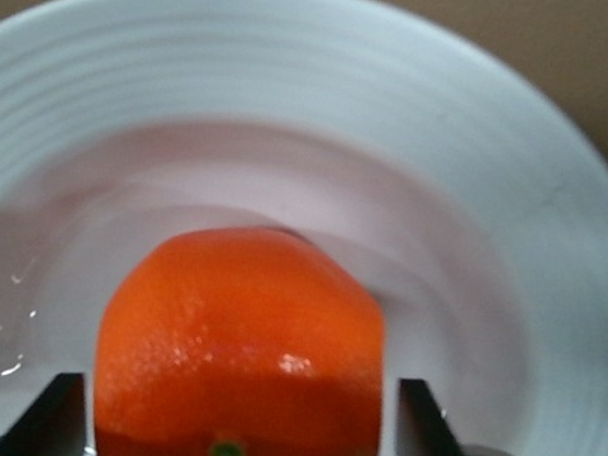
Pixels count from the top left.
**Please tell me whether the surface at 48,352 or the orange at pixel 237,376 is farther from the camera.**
The surface at 48,352

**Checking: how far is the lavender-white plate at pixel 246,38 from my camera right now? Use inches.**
5.0 inches

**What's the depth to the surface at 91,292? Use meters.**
0.171 meters

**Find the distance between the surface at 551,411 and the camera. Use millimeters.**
162 millimeters

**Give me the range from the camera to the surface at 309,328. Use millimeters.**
129 millimeters

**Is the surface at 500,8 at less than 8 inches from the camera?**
Yep

